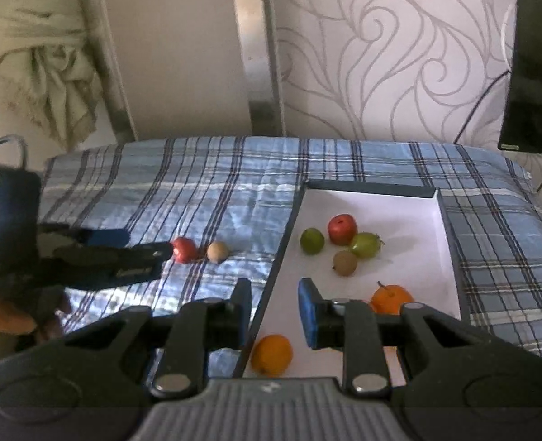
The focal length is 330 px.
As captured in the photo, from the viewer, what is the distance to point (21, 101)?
48.6cm

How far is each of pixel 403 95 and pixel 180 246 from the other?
1.710 ft

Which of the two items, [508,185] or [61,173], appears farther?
[61,173]

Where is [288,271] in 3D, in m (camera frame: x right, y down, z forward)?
(0.018, 0.053, 0.348)

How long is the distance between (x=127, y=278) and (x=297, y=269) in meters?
0.182

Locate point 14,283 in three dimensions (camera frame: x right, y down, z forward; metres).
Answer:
(-0.146, 0.038, 0.149)

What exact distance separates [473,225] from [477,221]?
1.1cm

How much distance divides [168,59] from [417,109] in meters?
0.515

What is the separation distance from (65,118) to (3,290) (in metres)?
0.585

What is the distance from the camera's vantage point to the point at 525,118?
49.1cm

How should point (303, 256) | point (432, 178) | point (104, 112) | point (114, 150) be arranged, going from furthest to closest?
1. point (104, 112)
2. point (114, 150)
3. point (432, 178)
4. point (303, 256)

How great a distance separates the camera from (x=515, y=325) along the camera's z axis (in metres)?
0.252

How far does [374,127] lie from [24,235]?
65.8cm

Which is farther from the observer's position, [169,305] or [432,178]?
[432,178]

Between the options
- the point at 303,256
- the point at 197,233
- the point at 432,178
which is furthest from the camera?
the point at 432,178

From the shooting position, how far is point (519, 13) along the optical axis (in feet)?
1.226

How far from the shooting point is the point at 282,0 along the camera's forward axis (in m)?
0.531

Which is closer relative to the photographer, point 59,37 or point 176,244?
point 176,244

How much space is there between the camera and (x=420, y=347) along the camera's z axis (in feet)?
0.223

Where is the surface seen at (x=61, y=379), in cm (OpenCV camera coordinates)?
(-4.1, 3.2, 5.1)

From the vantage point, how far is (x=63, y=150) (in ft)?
2.113

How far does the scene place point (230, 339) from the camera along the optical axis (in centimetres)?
9.2

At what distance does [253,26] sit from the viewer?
0.521m
